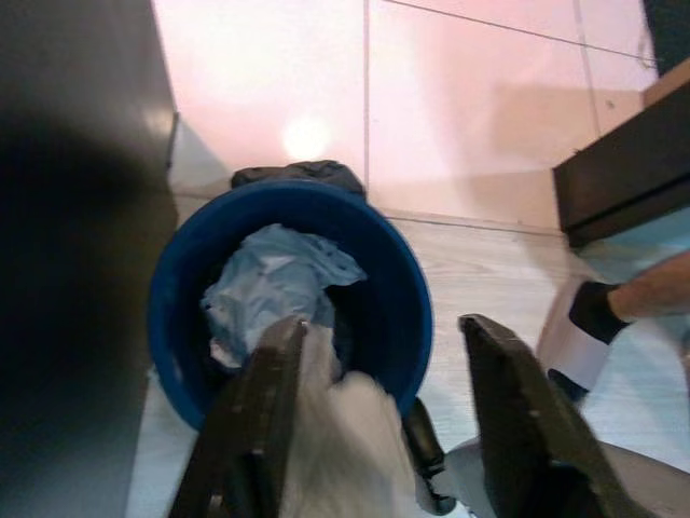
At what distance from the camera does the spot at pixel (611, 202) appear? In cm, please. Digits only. 80.2
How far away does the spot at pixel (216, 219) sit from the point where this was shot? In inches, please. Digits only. 19.2
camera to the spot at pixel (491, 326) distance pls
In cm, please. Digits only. 10.3
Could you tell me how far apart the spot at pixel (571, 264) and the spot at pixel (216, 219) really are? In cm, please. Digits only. 71.8
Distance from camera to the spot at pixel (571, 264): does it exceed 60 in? No.
